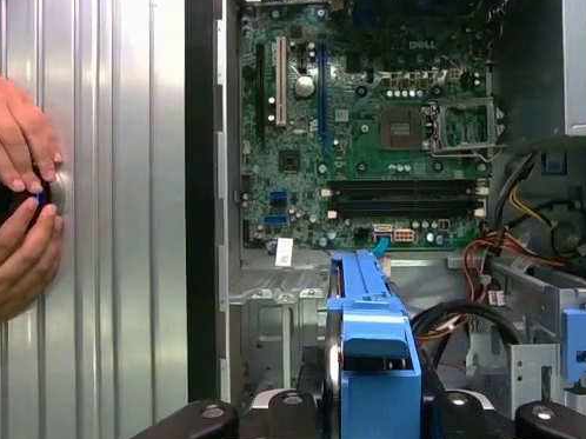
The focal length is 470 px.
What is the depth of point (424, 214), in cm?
45.3
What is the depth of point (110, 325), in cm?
47.9
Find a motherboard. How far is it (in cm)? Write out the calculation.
Pixel: (370, 121)
Edge pixels: (243, 126), (496, 128)
Apparent span = √((496 − 243)² + (128 − 126)²) = 253 px
Physical span ≈ 24.3 cm
Depth = focal length × physical span ÷ apparent span = 470 × 24.3 ÷ 253 = 45.1 cm
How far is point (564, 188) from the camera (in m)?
0.466
